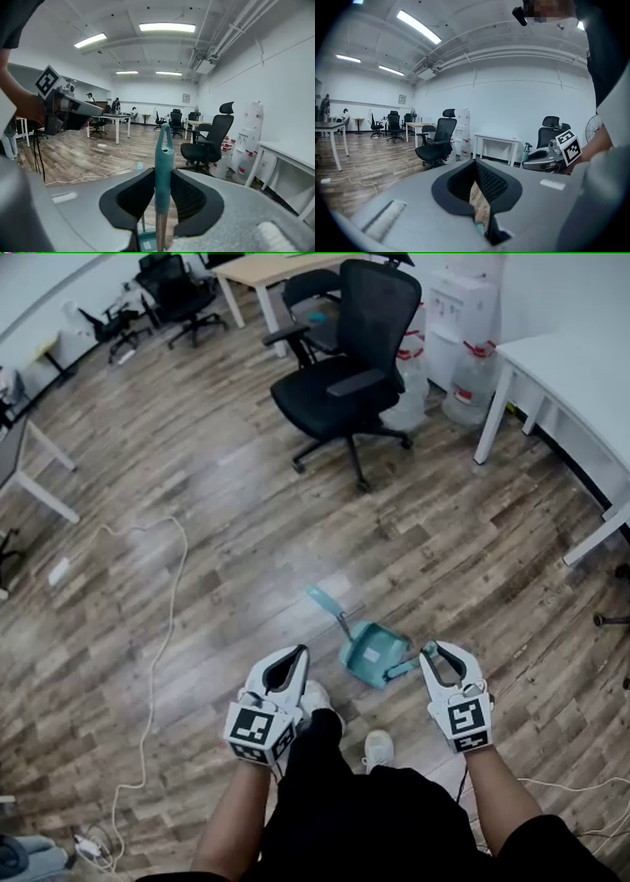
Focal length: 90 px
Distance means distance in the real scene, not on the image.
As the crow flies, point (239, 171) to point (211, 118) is 176 centimeters.
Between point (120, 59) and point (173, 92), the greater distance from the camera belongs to point (173, 92).
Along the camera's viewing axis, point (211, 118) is 243 centimeters out.
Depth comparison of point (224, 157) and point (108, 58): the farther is point (108, 58).
